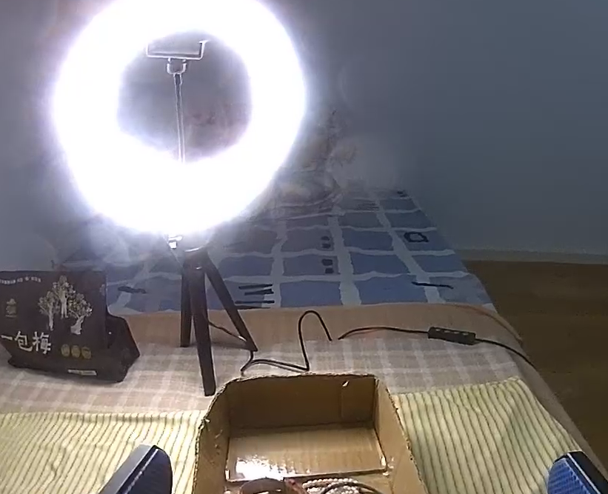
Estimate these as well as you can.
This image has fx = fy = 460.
The spot at column 372, row 133 has a depth from the camera of 174 cm.
The distance between the lens and the spot at column 553, row 92 is 163 cm.
Straight-line distance, the spot at column 381, row 319 to the spot at column 372, row 133: 119 cm.
